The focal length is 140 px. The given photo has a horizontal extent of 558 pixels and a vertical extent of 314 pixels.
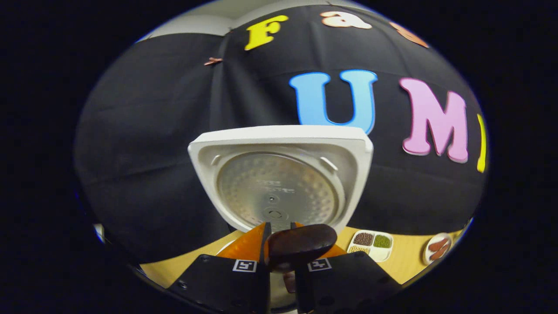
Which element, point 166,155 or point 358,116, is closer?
point 358,116

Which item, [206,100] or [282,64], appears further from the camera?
[206,100]

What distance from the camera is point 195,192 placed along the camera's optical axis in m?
0.715

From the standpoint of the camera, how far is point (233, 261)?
0.063 metres

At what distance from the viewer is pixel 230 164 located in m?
0.174

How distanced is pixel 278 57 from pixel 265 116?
315mm

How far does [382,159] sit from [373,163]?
1.43 inches

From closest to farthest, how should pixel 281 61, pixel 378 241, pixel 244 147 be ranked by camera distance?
pixel 244 147 → pixel 378 241 → pixel 281 61

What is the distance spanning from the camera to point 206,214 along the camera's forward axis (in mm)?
775

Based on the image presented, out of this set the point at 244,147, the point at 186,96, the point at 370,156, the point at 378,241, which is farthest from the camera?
the point at 186,96

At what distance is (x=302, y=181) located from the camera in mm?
163

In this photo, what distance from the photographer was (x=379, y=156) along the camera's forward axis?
39.6cm

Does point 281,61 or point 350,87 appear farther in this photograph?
point 281,61

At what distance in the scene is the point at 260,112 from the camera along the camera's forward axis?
1.942 feet

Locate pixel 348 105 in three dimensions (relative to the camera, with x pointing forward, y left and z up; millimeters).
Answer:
(407, -234, 215)

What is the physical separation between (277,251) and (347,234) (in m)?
0.481

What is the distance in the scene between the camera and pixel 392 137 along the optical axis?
35.3 cm

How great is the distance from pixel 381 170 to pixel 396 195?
134mm

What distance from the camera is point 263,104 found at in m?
0.579

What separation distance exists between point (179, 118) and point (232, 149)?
0.666 m

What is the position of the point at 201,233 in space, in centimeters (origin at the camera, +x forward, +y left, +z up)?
(73.2, 54.6, -57.1)

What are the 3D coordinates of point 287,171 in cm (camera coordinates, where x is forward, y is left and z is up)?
(16.0, -0.9, -1.3)

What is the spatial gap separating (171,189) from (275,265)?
2.690 feet
